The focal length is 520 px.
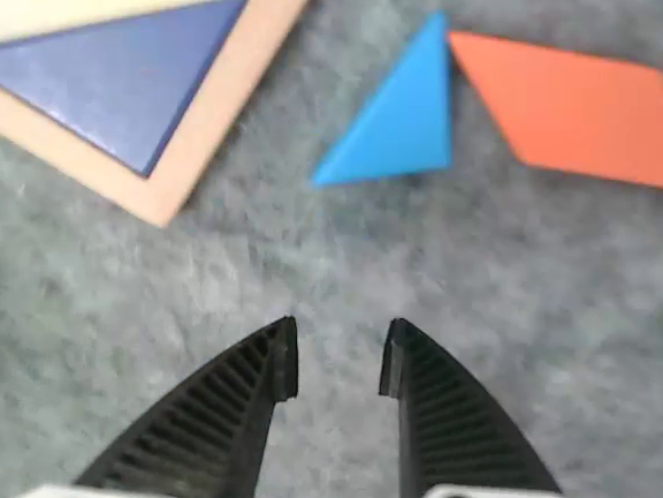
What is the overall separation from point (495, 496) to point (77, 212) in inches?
4.85

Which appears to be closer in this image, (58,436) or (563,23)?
(563,23)

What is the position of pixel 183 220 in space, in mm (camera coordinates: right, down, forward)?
(-41, -8, 143)

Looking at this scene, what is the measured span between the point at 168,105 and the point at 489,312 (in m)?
0.105

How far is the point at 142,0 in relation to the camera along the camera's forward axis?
118 millimetres

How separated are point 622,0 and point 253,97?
8.8 centimetres

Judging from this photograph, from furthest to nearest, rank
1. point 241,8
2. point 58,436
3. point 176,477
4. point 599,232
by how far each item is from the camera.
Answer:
1. point 58,436
2. point 599,232
3. point 241,8
4. point 176,477

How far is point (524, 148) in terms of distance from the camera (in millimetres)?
126

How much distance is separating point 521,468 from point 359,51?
0.309ft

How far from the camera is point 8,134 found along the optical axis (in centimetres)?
12.3

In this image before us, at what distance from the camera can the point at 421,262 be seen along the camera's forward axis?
0.486 feet

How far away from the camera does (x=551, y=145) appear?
0.413 feet

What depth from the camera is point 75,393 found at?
6.67 inches

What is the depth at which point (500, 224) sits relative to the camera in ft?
0.470

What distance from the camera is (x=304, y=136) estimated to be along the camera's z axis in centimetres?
13.3

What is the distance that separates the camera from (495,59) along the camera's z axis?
11.8 centimetres

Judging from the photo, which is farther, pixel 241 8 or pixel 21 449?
pixel 21 449

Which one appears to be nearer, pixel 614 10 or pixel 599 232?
pixel 614 10

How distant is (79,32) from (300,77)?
1.99 inches

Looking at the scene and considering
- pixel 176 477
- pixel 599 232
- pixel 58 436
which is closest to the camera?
pixel 176 477

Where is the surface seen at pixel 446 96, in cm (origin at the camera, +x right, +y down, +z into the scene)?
(2.6, -3.5, 12.1)

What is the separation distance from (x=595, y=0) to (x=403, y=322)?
85 millimetres

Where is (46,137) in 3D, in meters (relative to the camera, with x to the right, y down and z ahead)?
(-0.068, -0.026, 0.123)
